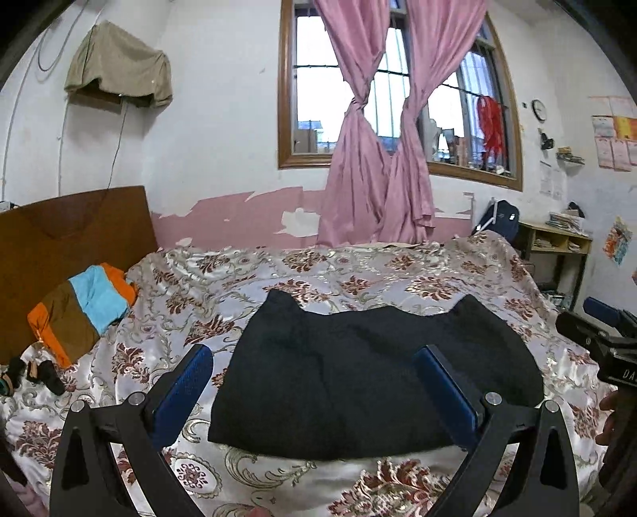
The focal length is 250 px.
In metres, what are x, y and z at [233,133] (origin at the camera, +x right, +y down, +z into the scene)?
(-0.515, -0.892, 1.296)

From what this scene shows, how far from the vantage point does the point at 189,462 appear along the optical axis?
230 mm

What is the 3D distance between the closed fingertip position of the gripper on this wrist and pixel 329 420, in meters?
0.182

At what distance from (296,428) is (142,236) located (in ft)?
4.633

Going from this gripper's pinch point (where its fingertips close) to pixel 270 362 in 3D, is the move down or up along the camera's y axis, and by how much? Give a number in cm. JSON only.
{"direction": "down", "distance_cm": 8.6}

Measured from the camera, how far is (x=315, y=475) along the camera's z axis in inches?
9.69

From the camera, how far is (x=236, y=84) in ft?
3.901

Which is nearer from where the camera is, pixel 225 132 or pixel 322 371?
pixel 322 371

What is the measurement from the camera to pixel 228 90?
119.8 cm

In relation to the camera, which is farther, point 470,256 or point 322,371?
point 470,256

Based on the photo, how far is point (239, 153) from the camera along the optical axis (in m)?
1.338

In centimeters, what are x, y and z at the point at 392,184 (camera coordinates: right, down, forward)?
(44.2, -52.1, 128.3)

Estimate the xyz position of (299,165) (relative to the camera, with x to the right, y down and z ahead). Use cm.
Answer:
(-9.0, -65.5, 135.7)

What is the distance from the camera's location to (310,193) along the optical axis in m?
1.402

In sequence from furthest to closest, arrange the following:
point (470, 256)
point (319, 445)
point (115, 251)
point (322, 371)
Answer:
point (470, 256)
point (115, 251)
point (322, 371)
point (319, 445)

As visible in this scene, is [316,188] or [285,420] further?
[316,188]

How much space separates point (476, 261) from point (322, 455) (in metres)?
1.264

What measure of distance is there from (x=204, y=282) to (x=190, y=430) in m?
0.789

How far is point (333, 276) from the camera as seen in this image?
0.967 meters

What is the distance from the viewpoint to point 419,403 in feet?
0.896

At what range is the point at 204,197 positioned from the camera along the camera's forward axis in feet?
4.626

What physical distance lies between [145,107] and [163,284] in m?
1.282

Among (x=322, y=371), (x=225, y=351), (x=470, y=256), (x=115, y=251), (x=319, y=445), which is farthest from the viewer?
(x=470, y=256)

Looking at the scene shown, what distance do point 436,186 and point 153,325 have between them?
1611 mm

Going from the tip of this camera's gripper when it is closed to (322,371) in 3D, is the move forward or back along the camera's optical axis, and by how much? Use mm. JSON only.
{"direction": "forward", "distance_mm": 182}

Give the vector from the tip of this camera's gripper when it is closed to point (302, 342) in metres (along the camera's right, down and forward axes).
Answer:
(-0.019, 0.068, 0.239)

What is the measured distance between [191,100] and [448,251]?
192.2 centimetres
